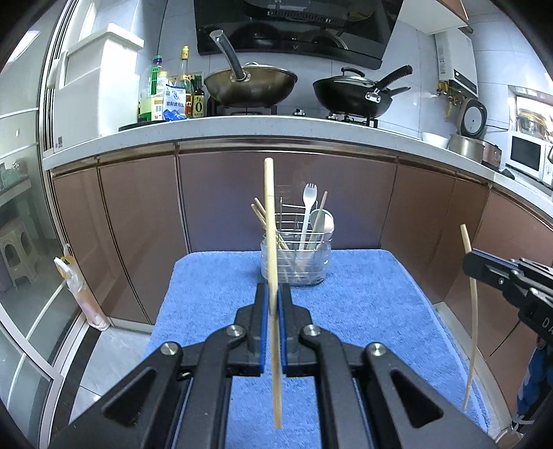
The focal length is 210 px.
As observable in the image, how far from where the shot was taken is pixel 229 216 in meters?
0.520

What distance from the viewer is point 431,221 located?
0.583 meters

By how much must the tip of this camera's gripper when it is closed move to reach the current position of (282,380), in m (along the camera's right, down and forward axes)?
(0.014, 0.188, 0.132)

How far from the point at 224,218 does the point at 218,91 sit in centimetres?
42.9

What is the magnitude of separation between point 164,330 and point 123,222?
0.356m

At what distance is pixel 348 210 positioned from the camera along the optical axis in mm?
537

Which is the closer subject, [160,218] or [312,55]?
[160,218]

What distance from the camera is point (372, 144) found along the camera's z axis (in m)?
0.445

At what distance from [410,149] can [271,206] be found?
531mm

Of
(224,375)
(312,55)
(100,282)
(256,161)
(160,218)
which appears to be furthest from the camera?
(312,55)

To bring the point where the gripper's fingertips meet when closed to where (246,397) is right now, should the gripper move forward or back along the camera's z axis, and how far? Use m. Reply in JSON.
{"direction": "forward", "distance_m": 0.100}

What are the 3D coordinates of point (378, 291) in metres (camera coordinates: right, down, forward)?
(0.239, 0.135, 0.429)

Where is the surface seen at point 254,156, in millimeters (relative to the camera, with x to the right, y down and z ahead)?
(-44, -169, 453)

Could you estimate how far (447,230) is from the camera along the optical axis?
61.1 cm

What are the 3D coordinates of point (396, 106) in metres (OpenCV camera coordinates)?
(0.689, -0.706, 0.883)

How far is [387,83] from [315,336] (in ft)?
2.313

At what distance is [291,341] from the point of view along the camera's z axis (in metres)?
0.074

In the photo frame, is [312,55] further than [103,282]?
Yes

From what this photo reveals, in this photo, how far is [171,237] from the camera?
0.532 m

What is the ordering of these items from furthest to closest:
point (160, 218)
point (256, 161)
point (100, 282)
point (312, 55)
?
point (312, 55) → point (100, 282) → point (160, 218) → point (256, 161)

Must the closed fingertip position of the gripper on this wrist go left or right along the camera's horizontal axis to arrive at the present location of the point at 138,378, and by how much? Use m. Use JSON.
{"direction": "left", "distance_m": 0.046}

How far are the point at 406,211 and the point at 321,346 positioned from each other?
2.076ft

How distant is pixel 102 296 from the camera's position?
625 millimetres

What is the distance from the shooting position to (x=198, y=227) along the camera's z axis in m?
0.526

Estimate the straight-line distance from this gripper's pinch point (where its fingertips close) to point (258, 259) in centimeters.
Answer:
40.5

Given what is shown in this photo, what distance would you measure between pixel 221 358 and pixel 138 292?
74.3cm
